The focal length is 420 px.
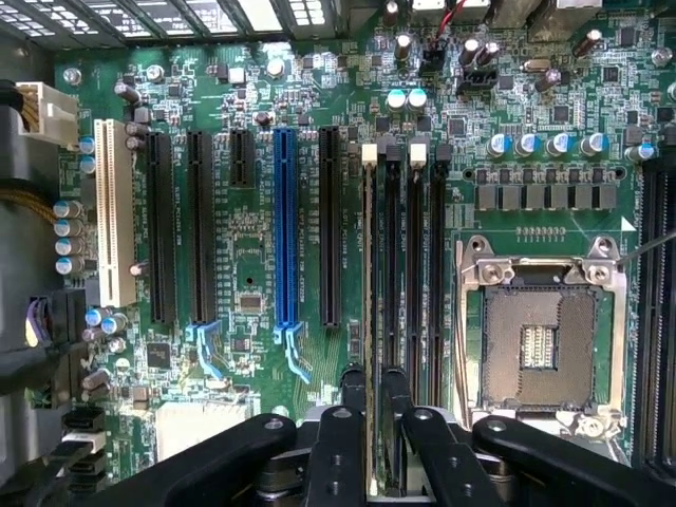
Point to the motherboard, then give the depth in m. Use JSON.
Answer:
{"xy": [248, 238], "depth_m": 0.200}

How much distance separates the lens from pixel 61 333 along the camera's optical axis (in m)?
0.192

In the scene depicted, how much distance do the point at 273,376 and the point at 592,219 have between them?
16.6cm

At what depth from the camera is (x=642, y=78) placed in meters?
0.182

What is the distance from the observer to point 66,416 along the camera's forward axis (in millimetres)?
205

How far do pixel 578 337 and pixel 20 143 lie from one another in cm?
27.3

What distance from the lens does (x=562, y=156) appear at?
0.186 m

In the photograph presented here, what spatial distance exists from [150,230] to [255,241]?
0.049 metres

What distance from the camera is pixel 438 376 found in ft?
0.638

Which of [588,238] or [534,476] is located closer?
[534,476]

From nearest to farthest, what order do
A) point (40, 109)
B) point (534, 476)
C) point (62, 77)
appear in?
point (534, 476), point (40, 109), point (62, 77)

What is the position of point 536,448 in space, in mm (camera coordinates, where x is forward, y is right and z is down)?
(90, 43, 41)

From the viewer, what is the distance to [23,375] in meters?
0.144

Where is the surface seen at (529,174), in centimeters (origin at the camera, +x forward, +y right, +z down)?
(18.7, 8.7, -3.8)

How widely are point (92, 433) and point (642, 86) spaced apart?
0.309 m

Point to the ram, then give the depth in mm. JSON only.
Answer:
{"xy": [371, 264], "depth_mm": 193}

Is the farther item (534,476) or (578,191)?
(578,191)

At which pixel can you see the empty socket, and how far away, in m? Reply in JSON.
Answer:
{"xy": [545, 342], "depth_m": 0.191}

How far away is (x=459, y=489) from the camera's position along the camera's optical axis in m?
0.073

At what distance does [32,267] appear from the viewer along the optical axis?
19.5 centimetres
